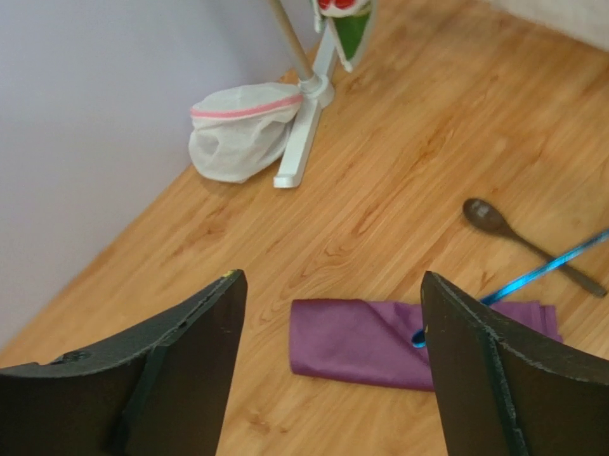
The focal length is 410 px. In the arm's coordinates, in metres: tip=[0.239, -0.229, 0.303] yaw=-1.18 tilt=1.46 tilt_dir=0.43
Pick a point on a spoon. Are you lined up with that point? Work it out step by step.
Spoon: at (483, 214)
Going straight down, the gripper lands at: (445, 414)
Offset right in the picture ≈ 0.070 m
Offset up in the picture ≈ 0.193 m
Picture right, in the arm's axes = (cos(yaw), sin(yaw)) = (cos(-1.18), sin(-1.18)) = (0.381, -0.925)
Picture up, in the arm's axes = (-sin(yaw), cos(yaw)) = (0.925, 0.381)
Move = offset right × picture right + offset up × picture up = 0.070 × (0.381, -0.925) + 0.193 × (0.925, 0.381) = (0.205, 0.009) m
Target = tip + move = (0.239, -0.229) + (0.205, 0.009) = (0.444, -0.220) m
Length of the move = √(0.205² + 0.009²) = 0.205 m
Lined up (within 0.02 m)? 0.205 ≥ 0.02, so no
